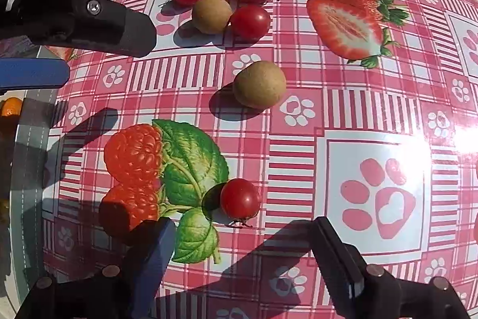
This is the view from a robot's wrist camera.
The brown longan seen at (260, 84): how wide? Something like 2.8 centimeters.
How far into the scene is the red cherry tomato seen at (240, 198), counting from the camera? Somewhere near 11.8 centimeters.
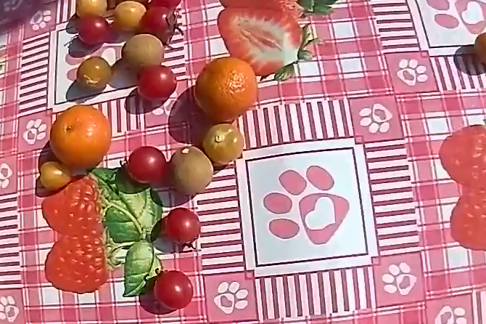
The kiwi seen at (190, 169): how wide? Something like 2.6 centimeters.
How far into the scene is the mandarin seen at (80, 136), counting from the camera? Somewhere near 25.7 centimeters.
